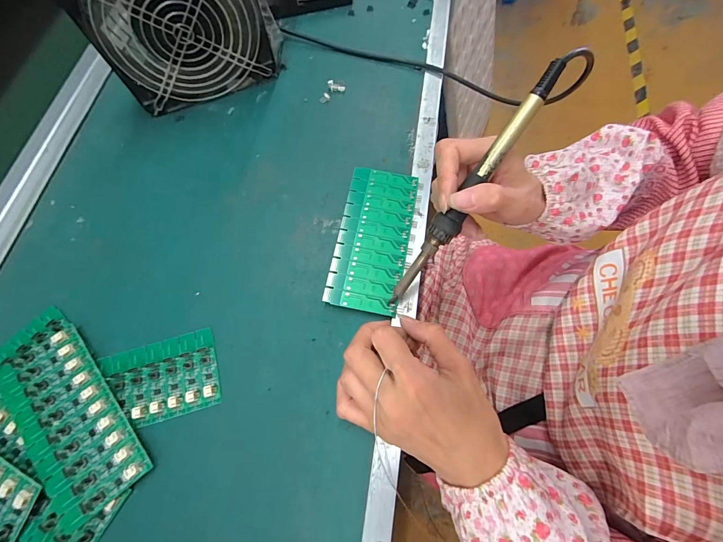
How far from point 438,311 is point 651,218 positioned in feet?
0.746

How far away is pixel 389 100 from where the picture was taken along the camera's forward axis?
0.371 m

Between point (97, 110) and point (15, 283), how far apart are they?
20.4 cm

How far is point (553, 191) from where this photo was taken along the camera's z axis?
11.00 inches

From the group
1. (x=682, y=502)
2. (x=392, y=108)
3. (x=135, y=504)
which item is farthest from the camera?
(x=392, y=108)

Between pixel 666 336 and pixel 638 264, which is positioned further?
pixel 638 264

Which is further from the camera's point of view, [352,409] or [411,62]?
[411,62]

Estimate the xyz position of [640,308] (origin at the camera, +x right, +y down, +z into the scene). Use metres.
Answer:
(0.188, 0.025, 0.224)

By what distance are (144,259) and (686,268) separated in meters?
0.420

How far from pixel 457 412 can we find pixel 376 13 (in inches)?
18.30

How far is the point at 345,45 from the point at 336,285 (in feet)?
0.989

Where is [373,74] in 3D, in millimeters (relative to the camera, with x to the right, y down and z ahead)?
(14, -226, 383)

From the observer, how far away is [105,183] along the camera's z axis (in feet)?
1.122

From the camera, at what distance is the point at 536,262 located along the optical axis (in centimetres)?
45.4

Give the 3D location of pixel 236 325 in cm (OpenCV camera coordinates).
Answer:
(-10.7, 4.7, 28.6)

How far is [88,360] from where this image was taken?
0.270 meters

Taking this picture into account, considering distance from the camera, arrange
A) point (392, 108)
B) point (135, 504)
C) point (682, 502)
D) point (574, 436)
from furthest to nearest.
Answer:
point (392, 108)
point (574, 436)
point (135, 504)
point (682, 502)

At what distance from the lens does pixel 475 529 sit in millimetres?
210

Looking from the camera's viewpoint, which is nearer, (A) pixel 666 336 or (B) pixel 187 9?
(A) pixel 666 336

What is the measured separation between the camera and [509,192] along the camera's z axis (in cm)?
23.6

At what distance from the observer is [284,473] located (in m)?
0.247

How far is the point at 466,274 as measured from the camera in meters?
0.434

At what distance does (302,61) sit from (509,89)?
50.38 inches
